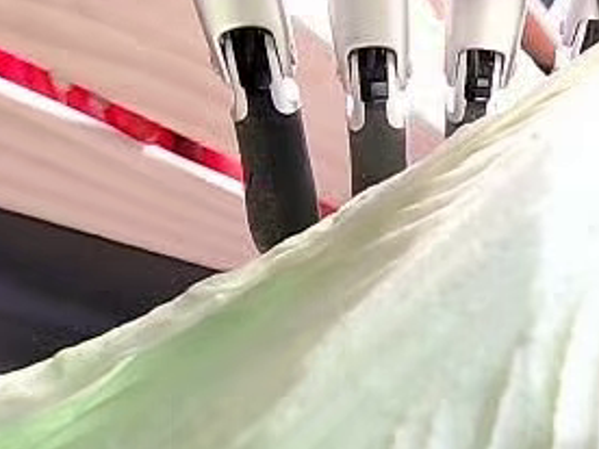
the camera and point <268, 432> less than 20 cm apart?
Yes.
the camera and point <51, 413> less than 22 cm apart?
Yes.
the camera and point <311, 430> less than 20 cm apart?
Yes.
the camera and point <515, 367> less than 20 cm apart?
Yes.
